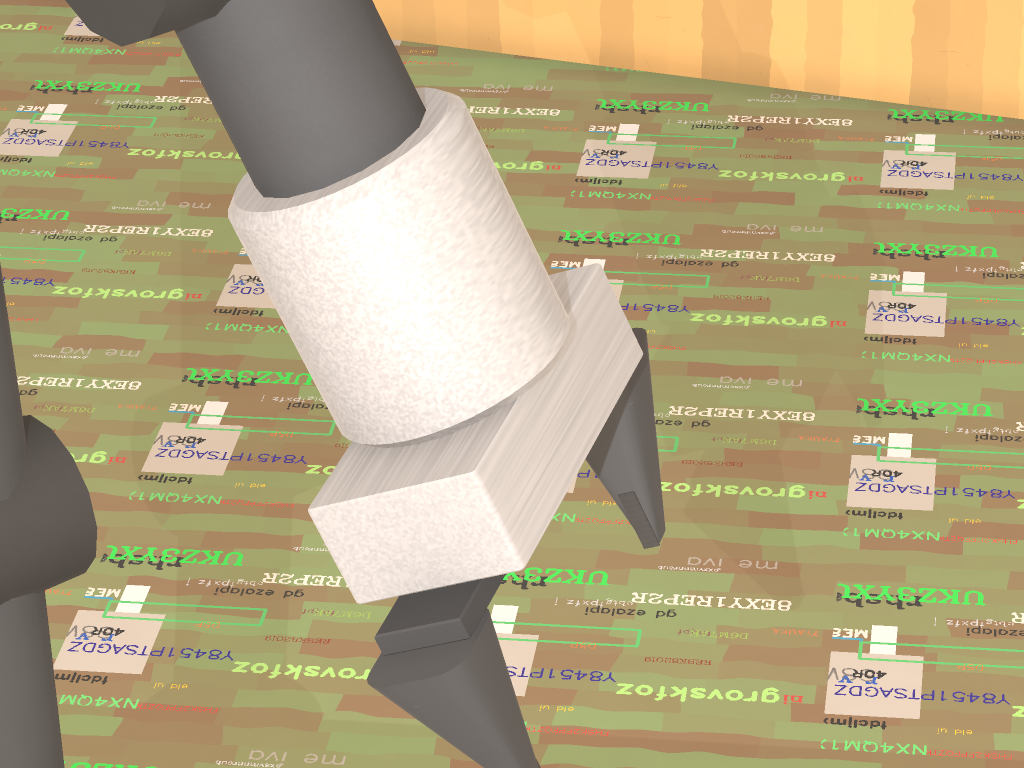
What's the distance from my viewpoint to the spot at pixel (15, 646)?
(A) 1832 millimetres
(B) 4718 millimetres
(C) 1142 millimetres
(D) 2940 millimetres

(C)

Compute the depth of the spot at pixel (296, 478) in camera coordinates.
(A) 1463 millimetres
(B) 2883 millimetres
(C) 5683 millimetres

(B)

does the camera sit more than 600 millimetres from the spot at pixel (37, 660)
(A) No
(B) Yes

(B)

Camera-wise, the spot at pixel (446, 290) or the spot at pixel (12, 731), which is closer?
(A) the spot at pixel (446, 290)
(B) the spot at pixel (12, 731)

(A)

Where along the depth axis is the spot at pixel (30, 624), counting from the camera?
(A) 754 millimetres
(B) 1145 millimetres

(B)

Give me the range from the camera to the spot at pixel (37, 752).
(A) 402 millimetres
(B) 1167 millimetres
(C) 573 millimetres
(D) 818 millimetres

(B)

